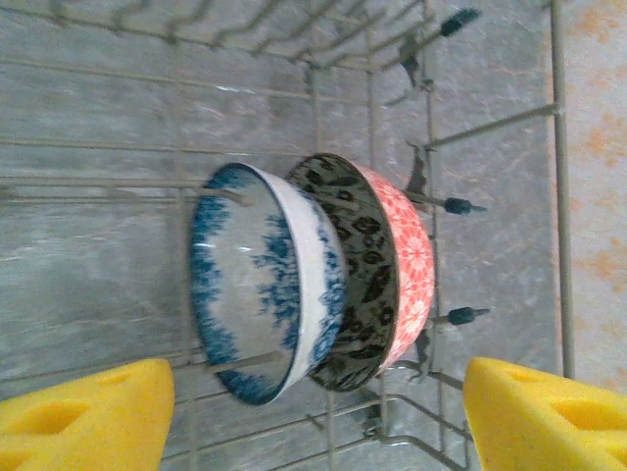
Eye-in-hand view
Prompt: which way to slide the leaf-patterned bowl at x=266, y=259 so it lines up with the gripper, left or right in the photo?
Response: right

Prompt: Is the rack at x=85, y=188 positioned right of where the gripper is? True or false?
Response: false

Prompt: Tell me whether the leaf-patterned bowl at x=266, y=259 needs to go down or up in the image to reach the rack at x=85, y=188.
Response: up

